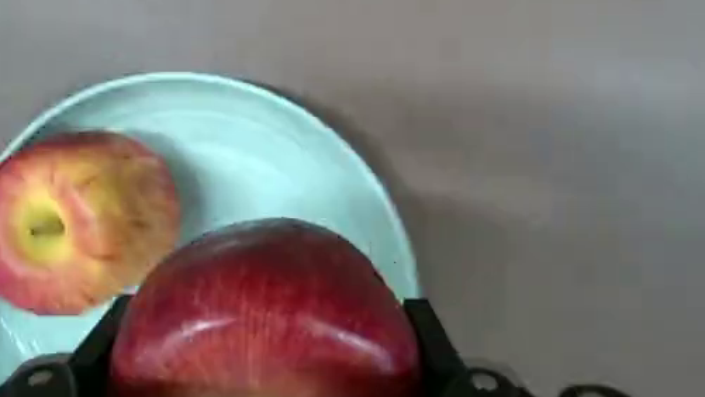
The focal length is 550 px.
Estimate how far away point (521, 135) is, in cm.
23.9
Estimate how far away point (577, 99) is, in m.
0.236
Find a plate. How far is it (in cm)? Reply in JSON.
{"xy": [263, 156], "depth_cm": 23.9}
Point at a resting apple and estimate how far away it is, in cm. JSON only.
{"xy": [72, 220], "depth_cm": 19.6}
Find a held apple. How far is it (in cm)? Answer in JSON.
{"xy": [263, 331], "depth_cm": 11.0}
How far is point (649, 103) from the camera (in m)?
0.234
